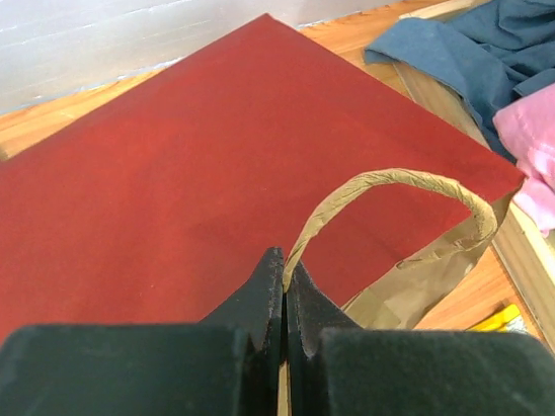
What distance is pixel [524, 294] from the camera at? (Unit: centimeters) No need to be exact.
42 cm

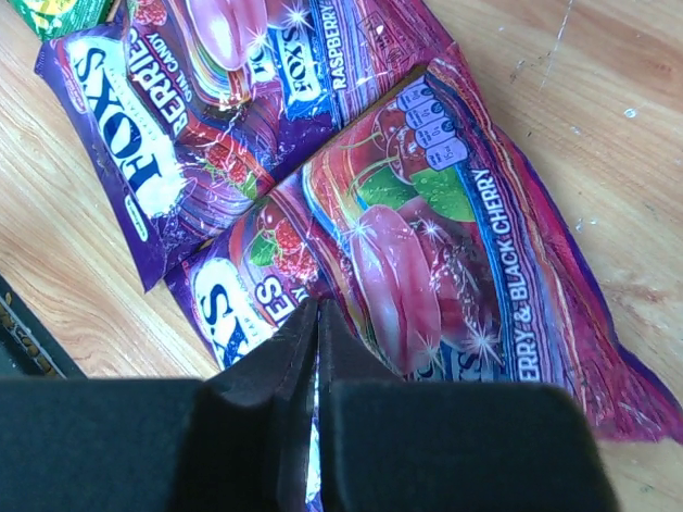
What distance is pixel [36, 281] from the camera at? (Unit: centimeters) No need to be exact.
25 cm

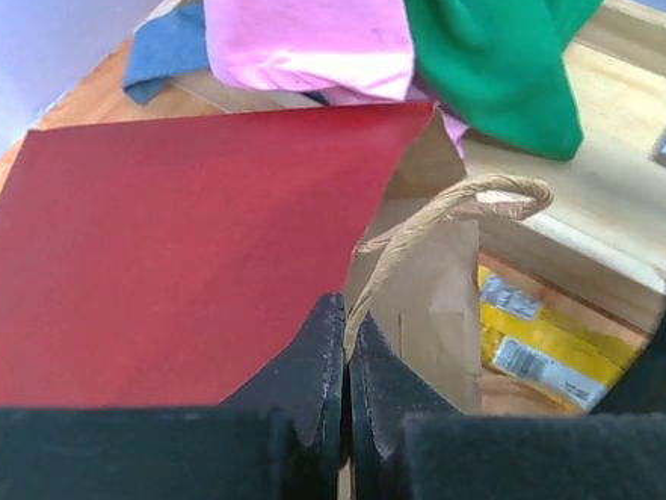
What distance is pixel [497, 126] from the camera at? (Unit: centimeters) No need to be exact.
42 cm

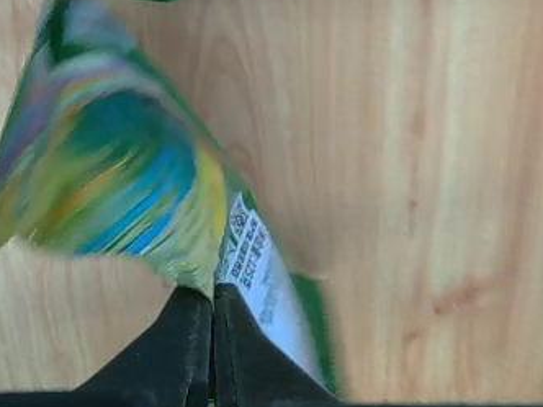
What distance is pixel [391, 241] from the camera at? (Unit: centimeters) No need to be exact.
30 cm

